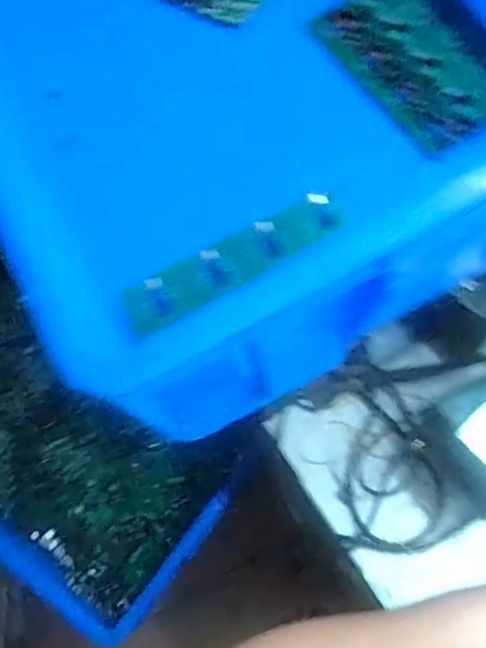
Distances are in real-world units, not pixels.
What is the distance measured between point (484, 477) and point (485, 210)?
24.4 cm

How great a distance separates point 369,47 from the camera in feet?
1.69

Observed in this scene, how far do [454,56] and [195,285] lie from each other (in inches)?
11.10

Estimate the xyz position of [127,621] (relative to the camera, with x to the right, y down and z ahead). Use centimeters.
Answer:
(-14.8, 38.1, 72.4)

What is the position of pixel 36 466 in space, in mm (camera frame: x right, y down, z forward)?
(-313, 217, 873)

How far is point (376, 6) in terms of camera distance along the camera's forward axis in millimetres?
520

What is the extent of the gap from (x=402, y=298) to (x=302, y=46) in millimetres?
258

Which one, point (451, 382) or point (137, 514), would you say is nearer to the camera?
point (451, 382)

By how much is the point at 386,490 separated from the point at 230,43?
1.504 feet

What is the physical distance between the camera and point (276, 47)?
548mm

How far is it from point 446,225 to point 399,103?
118 mm

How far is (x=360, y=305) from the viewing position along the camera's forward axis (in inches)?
23.76

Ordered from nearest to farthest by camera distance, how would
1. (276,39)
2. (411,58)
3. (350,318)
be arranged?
(411,58) → (276,39) → (350,318)

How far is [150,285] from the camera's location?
1.441 feet

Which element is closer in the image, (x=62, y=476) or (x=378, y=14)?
(x=378, y=14)

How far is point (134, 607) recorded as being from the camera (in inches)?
28.87

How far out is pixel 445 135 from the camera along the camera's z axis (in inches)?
19.13

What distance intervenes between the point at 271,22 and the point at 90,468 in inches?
24.78

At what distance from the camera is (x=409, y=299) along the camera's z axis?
58.6 cm

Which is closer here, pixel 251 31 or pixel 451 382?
pixel 251 31

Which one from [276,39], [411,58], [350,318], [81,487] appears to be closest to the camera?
[411,58]

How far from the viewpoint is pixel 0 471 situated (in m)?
0.88

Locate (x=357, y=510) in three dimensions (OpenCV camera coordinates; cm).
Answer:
(11.8, 19.3, 58.1)
